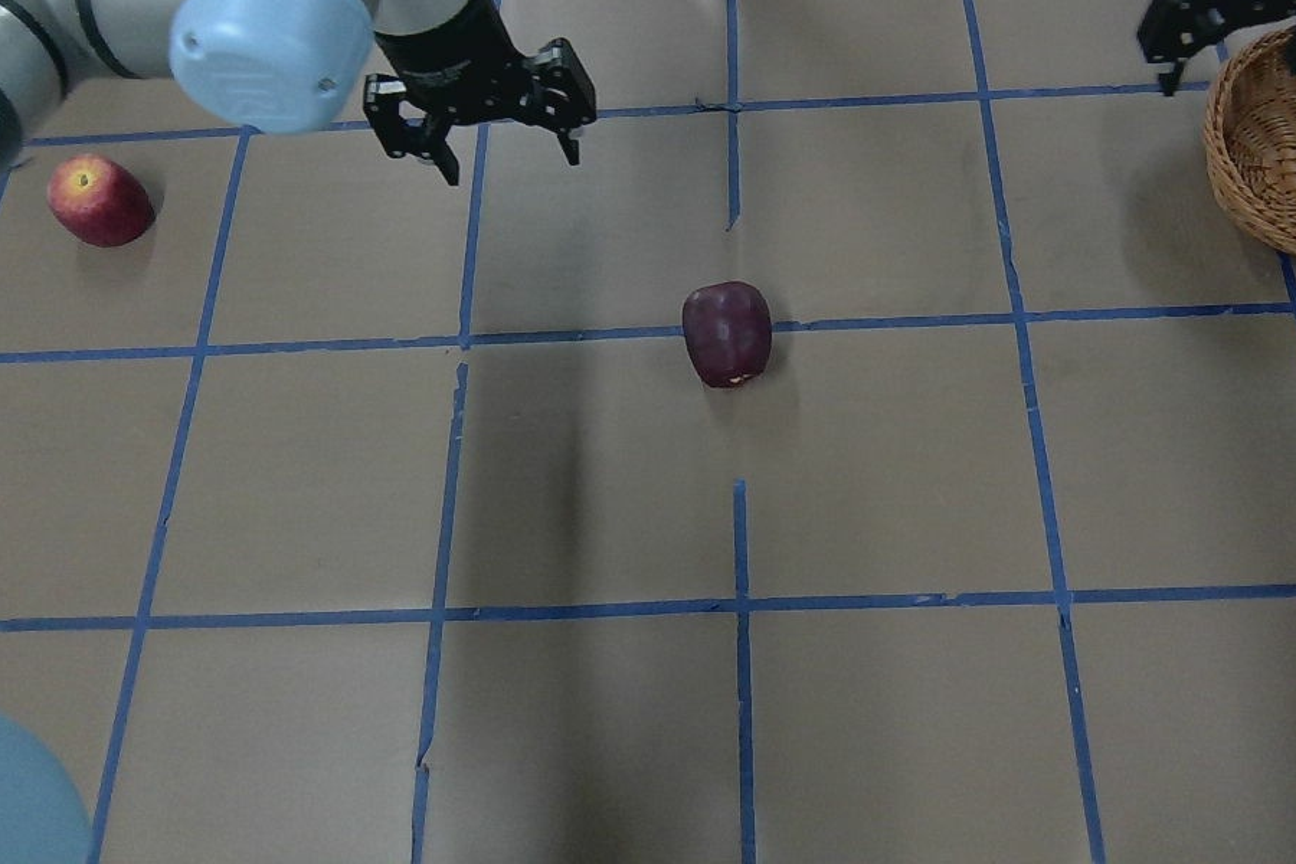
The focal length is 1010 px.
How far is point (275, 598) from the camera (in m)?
0.81
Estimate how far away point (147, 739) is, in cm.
77.0
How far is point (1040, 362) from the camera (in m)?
0.86
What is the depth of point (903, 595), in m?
0.78
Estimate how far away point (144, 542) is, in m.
0.83
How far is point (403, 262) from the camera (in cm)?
93.7
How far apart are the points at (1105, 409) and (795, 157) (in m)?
0.36
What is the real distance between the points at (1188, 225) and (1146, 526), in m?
0.28
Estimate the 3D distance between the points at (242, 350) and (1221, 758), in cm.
85.9
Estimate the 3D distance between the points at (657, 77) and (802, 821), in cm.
68.1
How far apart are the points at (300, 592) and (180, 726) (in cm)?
12.6
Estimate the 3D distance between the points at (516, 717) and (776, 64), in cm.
64.6
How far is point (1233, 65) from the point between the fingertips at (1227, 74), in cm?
16.9
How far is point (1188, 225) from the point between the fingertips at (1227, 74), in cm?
18.6
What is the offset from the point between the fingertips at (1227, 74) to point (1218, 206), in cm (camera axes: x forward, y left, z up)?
15.7, -7.2, -7.7
